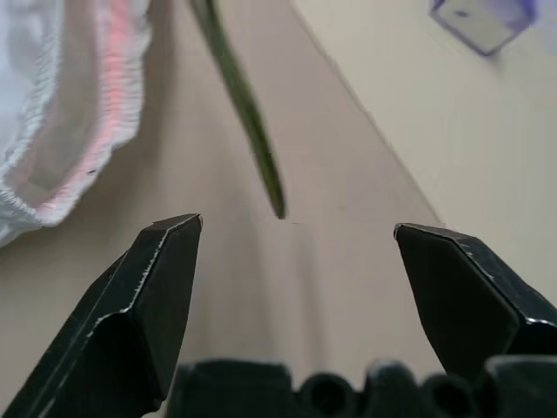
The surface at (419, 306) and the surface at (181, 329) sit about 5.9 cm from each other.
Between the surface at (150, 245) and the surface at (177, 169), the distance is 12.7 cm.
In this photo, of the surface at (181, 329) and the surface at (177, 169), the more distant one is the surface at (177, 169).
The picture puts the surface at (284, 19) at a depth of 27.7 cm.
Looking at the surface at (280, 299) and the surface at (174, 258), what sits nearer the lens is the surface at (174, 258).
